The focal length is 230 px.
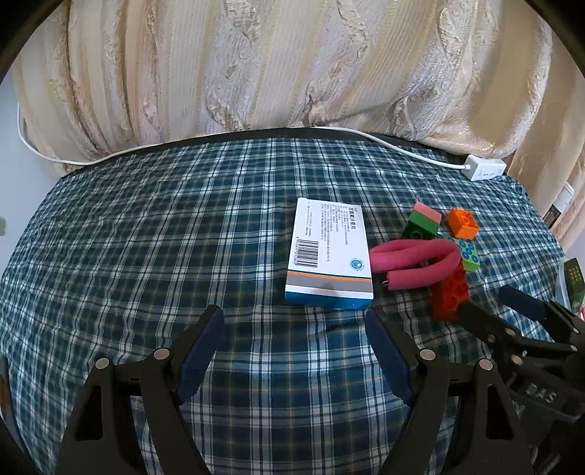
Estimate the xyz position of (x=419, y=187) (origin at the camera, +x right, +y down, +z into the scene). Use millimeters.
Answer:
(180, -86, 277)

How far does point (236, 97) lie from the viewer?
0.312 meters

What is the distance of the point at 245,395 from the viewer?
0.121 metres

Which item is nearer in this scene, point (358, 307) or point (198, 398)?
point (198, 398)

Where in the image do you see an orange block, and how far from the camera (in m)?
(463, 224), 0.207 m

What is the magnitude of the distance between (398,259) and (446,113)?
0.335 metres

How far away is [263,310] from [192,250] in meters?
0.091

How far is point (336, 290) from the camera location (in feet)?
0.502

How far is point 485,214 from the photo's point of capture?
25.4cm

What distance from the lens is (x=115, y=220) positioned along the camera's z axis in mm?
219

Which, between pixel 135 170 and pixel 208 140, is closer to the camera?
pixel 135 170

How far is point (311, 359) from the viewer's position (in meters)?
0.138

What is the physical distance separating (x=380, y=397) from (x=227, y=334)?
0.117 metres

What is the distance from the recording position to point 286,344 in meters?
0.144

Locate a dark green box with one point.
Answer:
(574,274)

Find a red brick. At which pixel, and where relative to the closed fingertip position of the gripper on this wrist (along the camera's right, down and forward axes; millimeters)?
[450, 292], offset (131, 3, 21)

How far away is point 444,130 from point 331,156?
26.6 cm

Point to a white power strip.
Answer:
(486, 172)

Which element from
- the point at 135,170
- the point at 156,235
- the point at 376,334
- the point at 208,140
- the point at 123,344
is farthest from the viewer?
the point at 208,140

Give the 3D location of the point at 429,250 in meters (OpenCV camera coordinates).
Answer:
(0.112, 0.002, 0.162)

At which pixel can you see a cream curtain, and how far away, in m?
[293, 66], 0.271 m

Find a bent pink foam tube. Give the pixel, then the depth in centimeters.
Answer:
(417, 261), 16.5 centimeters

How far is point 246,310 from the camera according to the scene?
161 mm
